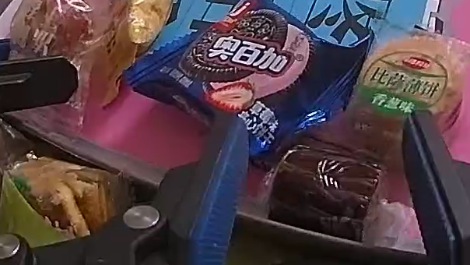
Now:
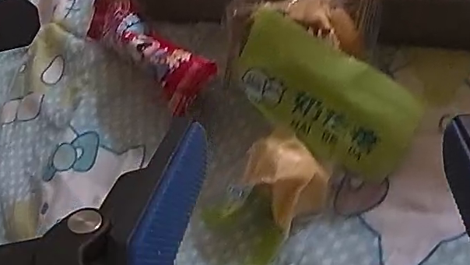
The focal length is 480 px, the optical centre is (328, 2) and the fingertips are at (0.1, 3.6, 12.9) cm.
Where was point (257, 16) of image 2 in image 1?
[5, 181]
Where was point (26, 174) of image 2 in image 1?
out of view
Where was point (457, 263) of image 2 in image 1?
out of view
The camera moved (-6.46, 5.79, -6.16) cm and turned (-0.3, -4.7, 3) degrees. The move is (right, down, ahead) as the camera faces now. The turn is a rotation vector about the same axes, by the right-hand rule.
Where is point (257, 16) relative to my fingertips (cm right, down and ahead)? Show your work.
Same point in image 1: (5, 181)
Lens distortion: too large to triangulate
Depth: about 19.2 cm
Right of the camera = (x - centre x) * depth / focal length = (257 - 328) * 19.2 / 480 = -2.8 cm
Down from the camera = (y - centre y) * depth / focal length = (16 - 2) * 19.2 / 480 = 0.6 cm
Offset = (right, down, depth) - fingertips = (-2.8, 0.6, 19.2) - (0.1, 3.6, 12.9) = (-2.9, -3.0, 6.3) cm
Between the fingers? no
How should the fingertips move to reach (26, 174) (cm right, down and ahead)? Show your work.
Same point in image 1: out of view, so can't triangulate
Depth: about 21.8 cm
Right of the camera: about -17.0 cm
Down from the camera: about 9.7 cm
Offset = (right, down, depth) - fingertips = (-17.0, 9.7, 21.8) - (0.1, 3.6, 12.9) = (-17.1, 6.1, 8.9) cm
Between the fingers? no
